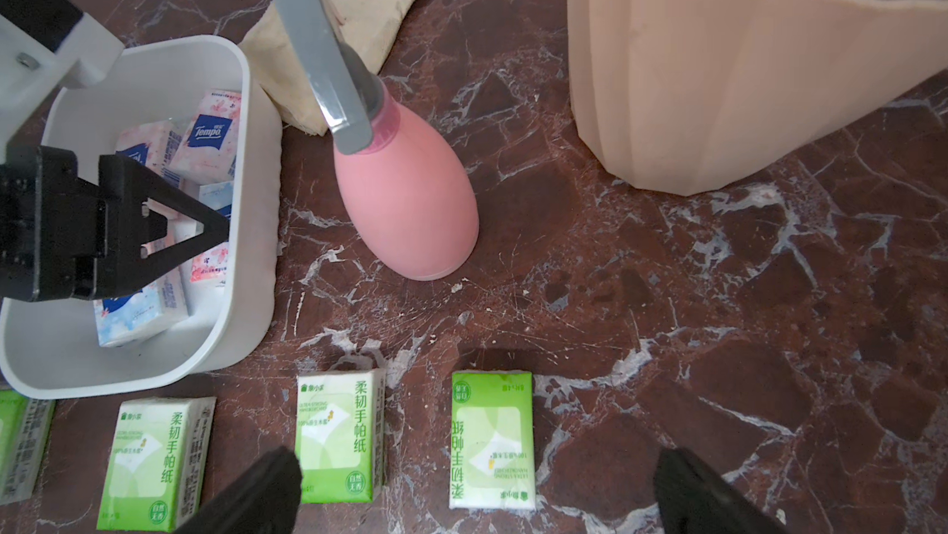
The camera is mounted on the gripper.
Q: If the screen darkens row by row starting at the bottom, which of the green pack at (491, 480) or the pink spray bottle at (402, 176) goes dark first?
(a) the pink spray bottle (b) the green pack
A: b
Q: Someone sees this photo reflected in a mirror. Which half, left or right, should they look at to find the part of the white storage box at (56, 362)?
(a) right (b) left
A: a
